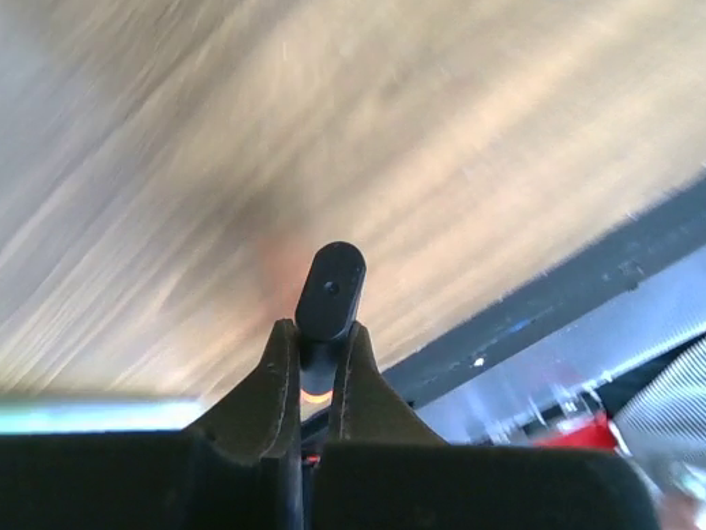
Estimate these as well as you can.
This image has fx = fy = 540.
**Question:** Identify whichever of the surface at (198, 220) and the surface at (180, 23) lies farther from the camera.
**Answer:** The surface at (198, 220)

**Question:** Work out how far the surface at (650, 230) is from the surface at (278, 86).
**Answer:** 27.4 cm

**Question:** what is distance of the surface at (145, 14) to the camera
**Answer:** 10.0 cm

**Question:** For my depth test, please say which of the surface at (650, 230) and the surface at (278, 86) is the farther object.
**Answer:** The surface at (650, 230)

